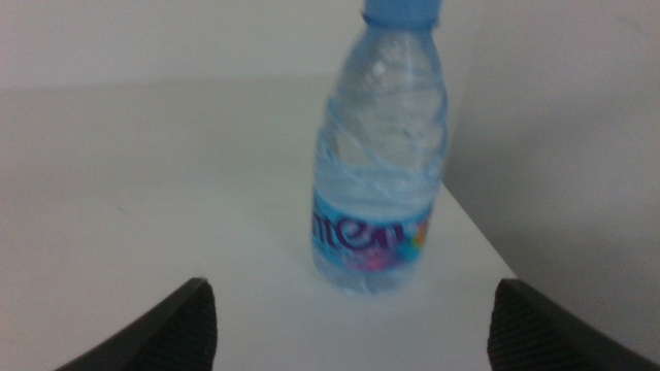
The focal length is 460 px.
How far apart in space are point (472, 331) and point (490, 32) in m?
0.394

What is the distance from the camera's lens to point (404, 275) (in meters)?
0.266

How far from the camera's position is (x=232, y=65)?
510 millimetres

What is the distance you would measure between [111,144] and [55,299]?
0.589ft

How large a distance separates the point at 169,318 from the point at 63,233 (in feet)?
0.823

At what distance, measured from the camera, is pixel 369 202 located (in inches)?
9.05

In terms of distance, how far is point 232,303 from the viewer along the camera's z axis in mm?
259

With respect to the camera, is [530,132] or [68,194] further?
[530,132]

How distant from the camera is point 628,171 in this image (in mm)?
357

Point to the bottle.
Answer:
[382,164]

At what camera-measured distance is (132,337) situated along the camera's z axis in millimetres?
86

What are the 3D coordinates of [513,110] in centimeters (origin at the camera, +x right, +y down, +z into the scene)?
(20.4, -8.3, 50.1)

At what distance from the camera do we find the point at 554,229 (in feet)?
1.464

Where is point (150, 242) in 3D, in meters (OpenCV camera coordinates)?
(-0.111, 0.035, 0.299)

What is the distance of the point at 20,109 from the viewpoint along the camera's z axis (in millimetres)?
449

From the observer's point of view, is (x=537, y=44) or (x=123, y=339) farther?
(x=537, y=44)

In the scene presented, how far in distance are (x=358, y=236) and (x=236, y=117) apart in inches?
10.32

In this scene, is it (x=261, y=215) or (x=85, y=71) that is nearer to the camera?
(x=261, y=215)
